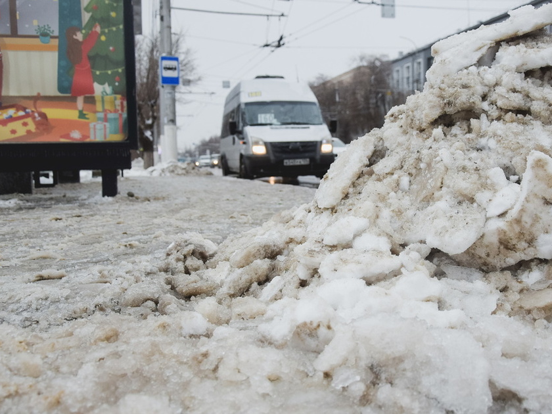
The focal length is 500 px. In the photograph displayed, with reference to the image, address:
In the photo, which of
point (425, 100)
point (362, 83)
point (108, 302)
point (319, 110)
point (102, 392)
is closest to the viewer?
point (102, 392)

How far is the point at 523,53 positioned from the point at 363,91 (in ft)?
156

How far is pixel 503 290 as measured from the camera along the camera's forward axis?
77.7 inches

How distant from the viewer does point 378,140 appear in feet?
10.5

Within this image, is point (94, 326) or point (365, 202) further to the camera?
point (365, 202)

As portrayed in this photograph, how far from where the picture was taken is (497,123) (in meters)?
2.59

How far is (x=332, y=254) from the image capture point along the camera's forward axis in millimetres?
2237

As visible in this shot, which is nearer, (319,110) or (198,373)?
(198,373)

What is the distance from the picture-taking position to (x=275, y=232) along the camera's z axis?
303 cm

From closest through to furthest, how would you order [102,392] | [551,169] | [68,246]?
1. [102,392]
2. [551,169]
3. [68,246]

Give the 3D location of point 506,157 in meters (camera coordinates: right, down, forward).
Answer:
(1.14, -0.25, 2.40)

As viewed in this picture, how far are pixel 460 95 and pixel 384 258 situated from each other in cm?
126

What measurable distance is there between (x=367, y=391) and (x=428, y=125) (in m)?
1.88

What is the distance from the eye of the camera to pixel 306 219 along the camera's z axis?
2981mm

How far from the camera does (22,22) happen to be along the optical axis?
6.74 metres

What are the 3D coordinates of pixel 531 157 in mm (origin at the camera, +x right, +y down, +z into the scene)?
(1045, -203, 1979)

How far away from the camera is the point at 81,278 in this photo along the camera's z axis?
9.27ft

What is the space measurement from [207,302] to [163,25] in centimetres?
1631

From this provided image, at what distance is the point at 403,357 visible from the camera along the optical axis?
1522mm

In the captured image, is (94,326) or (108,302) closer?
(94,326)

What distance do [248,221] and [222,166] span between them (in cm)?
1153

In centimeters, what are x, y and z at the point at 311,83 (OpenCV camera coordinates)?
(409, -1393, 5673)

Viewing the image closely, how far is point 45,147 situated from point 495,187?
6226 mm
